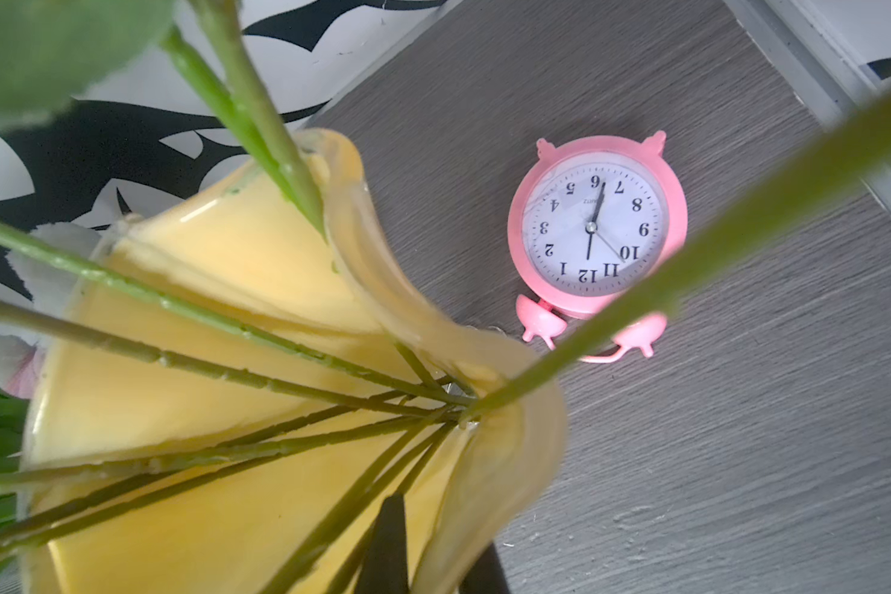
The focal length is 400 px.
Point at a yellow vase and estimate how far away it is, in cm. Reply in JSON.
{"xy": [140, 406], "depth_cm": 12.1}
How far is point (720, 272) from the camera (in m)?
0.254
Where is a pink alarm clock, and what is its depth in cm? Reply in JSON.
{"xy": [598, 218], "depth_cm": 26.0}
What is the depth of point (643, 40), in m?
0.294
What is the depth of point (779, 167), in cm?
24.9
